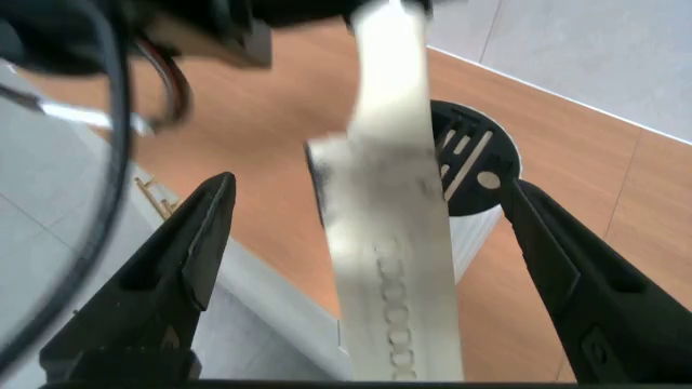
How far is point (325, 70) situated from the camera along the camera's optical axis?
2.648 ft

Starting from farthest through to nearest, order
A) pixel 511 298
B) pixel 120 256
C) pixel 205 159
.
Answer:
pixel 120 256
pixel 205 159
pixel 511 298

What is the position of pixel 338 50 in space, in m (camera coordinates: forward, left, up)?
(0.867, 0.011, 0.358)

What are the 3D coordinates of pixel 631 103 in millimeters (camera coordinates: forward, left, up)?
(604, -498, 161)

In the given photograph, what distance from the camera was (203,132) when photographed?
667mm

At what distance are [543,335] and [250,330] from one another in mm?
1019

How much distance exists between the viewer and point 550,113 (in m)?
0.68

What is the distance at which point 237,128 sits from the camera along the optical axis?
67.6cm

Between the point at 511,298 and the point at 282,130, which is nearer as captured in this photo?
the point at 511,298

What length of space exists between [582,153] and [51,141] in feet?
3.75

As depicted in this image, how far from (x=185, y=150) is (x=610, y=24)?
0.74 metres

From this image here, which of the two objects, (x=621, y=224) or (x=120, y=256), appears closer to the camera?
(x=621, y=224)

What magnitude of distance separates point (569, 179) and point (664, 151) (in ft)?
0.63

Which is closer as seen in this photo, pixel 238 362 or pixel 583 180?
pixel 583 180

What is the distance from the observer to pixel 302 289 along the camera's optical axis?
462 mm

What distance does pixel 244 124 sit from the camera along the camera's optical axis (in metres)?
0.68

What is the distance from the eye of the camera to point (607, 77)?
0.60 metres

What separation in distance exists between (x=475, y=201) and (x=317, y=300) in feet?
0.79

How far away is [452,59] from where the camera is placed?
76.3 cm

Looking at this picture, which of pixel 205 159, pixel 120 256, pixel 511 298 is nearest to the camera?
pixel 511 298

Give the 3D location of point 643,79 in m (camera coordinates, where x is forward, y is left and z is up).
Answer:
(0.572, -0.491, 0.191)

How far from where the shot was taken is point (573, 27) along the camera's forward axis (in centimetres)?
58.7

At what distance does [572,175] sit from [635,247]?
0.470 ft
